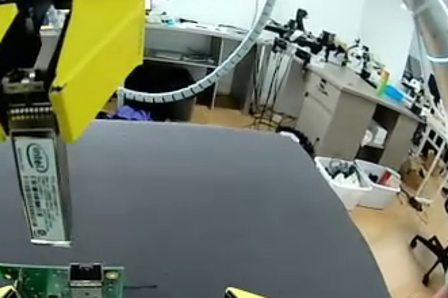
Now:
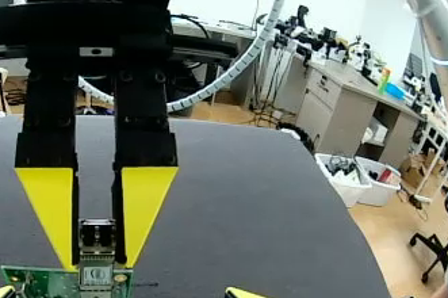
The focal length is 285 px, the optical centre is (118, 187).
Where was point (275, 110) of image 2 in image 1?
[275, 114]
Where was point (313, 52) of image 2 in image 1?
[312, 55]
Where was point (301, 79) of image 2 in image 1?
[300, 82]
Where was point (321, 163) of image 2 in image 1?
[321, 166]
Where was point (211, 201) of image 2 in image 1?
[210, 203]
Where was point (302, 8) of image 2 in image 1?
[301, 12]
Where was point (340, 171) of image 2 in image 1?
[340, 174]
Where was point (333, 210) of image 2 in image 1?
[333, 213]
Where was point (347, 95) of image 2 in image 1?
[346, 98]
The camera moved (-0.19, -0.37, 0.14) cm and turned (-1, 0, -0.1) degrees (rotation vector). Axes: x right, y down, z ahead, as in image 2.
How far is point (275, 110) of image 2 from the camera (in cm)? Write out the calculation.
In image 1: (275, 114)
Lens distortion: too large to triangulate
Depth by eye ≈ 220.0 cm
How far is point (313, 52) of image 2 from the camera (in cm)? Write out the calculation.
In image 1: (312, 55)
Lens distortion: too large to triangulate
Depth by eye ≈ 146.6 cm
